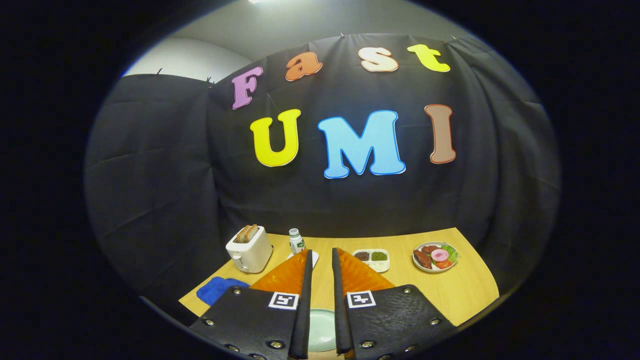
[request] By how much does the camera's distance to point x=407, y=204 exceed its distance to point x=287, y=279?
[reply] About 595 mm
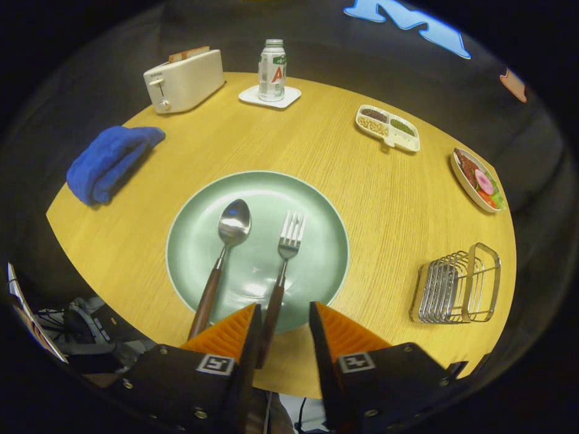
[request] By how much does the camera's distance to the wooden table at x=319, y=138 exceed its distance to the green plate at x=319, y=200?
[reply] About 92 mm
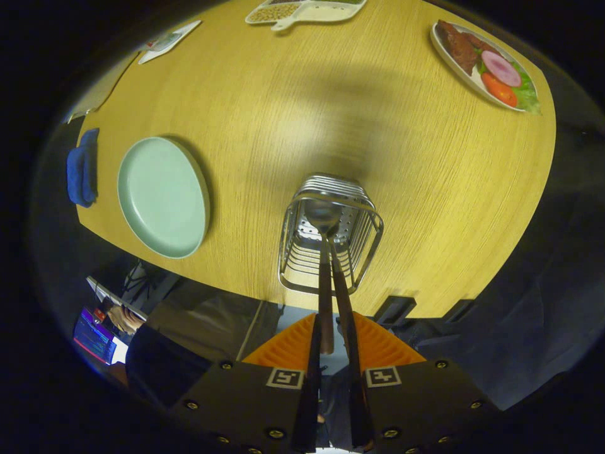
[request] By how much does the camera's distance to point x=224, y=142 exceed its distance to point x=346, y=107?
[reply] About 39 mm
